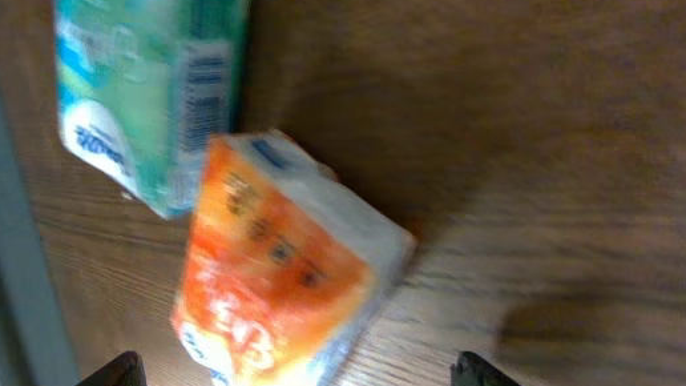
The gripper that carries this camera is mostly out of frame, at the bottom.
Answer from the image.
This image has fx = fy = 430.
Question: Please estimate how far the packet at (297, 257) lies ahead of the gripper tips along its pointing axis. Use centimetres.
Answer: 1.2cm

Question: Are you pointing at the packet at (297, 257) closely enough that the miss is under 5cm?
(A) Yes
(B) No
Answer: A

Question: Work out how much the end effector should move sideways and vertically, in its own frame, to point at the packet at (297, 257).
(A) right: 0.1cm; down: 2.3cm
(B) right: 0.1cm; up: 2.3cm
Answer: B

